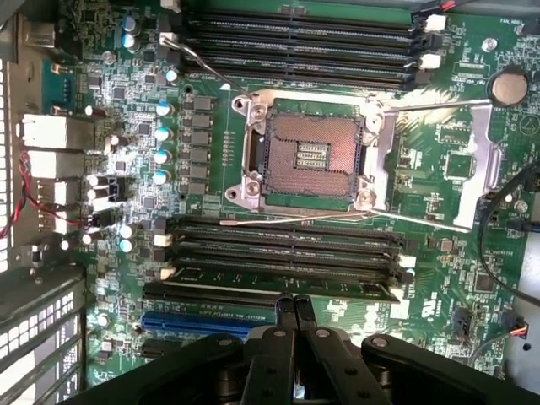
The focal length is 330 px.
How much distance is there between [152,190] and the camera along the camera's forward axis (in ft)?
0.696

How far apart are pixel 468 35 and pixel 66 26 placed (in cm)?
23.8

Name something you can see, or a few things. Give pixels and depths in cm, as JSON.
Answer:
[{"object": "motherboard", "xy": [438, 181], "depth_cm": 20.6}, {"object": "socket", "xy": [308, 153], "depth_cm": 20.5}, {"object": "ram", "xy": [283, 283], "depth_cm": 20.0}]

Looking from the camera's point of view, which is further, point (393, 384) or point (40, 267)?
point (40, 267)

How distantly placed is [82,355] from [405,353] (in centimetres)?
22.4

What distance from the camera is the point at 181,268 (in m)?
0.208

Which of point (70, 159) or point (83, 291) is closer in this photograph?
point (70, 159)

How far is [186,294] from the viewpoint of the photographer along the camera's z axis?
21.0 cm

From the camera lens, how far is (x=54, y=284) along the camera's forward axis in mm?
196

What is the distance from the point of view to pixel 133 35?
0.647 ft

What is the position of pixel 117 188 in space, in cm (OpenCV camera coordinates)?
(-9.4, -1.1, 20.5)

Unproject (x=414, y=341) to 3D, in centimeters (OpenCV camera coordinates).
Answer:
(9.7, 9.0, 22.1)

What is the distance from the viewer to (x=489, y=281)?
214mm

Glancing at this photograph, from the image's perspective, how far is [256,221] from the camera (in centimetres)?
19.3

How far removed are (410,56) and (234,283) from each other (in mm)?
168

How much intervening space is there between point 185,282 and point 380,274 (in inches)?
4.76

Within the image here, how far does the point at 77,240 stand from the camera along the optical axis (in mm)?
216

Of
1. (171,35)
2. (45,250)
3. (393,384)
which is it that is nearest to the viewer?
(393,384)
